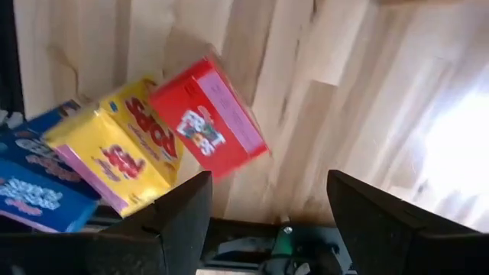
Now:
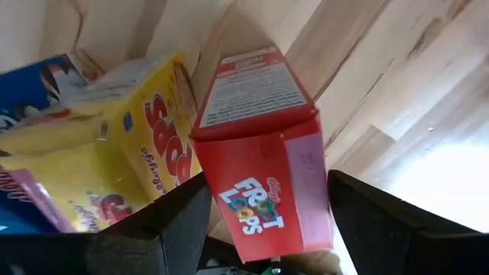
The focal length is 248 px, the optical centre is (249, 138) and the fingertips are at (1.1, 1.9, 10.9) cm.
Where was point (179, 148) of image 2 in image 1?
[161, 131]
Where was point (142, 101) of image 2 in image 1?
[123, 98]
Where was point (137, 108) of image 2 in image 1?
[120, 101]
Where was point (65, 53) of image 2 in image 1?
[71, 99]
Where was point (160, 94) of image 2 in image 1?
[136, 97]
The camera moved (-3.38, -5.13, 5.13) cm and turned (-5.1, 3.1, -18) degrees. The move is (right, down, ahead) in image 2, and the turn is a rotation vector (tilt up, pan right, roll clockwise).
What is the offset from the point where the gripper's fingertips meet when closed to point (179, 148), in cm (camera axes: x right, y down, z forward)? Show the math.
Same point in image 1: (161, 131)
Lens distortion: small
Without the rotation = (161, 131) rotated by (5.1, -3.1, 18) degrees = (155, 79)
Parallax in y = 79 - 148 = -69 px
Pixels from centre = 79 - 138 = -59 px
Depth = (focal length * move down - pixels from centre * move ahead) / parallax = (248 * (-5.13) - (-59) * 5.13) / (-69) = (-1272.24 - (-302.67)) / (-69) = -969.57 / (-69) = 14.1 cm
Right of the camera = (x - centre x) * depth / focal length = (179 - 249) * 14.1 / 248 = -4.0 cm
Down from the camera = (y - centre y) * depth / focal length = (148 - 138) * 14.1 / 248 = 0.6 cm
From the fingertips = (right, down, depth) - fingertips = (-4.0, 0.6, 14.1) - (1.1, 1.9, 10.9) = (-5.1, -1.3, 3.2) cm
Between the fingers? no
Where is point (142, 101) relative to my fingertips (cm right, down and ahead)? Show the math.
Same point in image 1: (123, 98)
Lens distortion: small
Without the rotation = (123, 98) rotated by (5.1, -3.1, 18) degrees = (126, 32)
Parallax in y = 32 - 101 = -69 px
Pixels from centre = 32 - 138 = -106 px
Depth = (focal length * move down - pixels from centre * move ahead) / parallax = (248 * (-5.13) - (-106) * 5.13) / (-69) = (-1272.24 - (-543.78)) / (-69) = -728.46 / (-69) = 10.6 cm
Right of the camera = (x - centre x) * depth / focal length = (142 - 249) * 10.6 / 248 = -4.6 cm
Down from the camera = (y - centre y) * depth / focal length = (101 - 138) * 10.6 / 248 = -1.6 cm
From the fingertips = (right, down, depth) - fingertips = (-4.6, -1.6, 10.6) - (1.1, 1.9, 10.9) = (-5.7, -3.5, -0.3) cm
Between the fingers? no
